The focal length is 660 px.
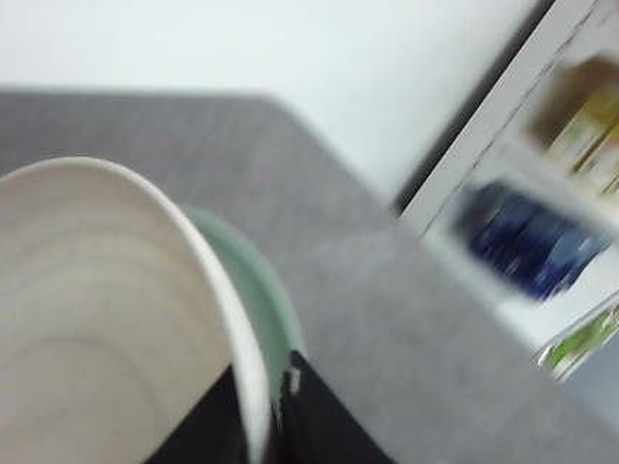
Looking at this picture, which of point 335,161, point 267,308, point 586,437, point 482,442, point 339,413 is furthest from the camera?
point 335,161

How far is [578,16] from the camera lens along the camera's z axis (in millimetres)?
1354

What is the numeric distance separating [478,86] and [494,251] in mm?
446

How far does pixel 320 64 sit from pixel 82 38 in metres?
0.42

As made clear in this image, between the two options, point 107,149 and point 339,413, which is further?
point 107,149

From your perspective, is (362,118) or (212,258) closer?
(212,258)

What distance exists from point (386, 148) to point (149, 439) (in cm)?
124.1

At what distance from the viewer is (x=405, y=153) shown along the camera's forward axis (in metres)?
1.44

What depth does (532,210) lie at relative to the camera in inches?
63.40

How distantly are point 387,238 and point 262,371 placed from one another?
73.6 cm

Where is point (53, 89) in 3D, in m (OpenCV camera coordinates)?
(-0.282, -0.157, 0.714)

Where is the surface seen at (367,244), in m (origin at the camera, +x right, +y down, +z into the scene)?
(0.069, 0.015, 0.805)

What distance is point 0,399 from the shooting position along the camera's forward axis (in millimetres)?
179

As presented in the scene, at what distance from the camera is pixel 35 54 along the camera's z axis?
66.3 centimetres

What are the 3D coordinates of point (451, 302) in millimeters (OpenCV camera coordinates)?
(168, 84, 801)

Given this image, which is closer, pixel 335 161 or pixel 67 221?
pixel 67 221

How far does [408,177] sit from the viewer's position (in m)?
1.54

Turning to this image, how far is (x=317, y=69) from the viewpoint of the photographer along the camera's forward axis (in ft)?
3.33

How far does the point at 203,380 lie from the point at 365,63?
3.293ft

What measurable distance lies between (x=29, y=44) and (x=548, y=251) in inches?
51.09

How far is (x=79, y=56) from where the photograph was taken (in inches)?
27.63

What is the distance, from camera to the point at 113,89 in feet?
2.52

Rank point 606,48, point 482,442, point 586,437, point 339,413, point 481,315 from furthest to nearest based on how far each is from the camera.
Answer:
point 606,48 > point 481,315 > point 586,437 > point 482,442 > point 339,413
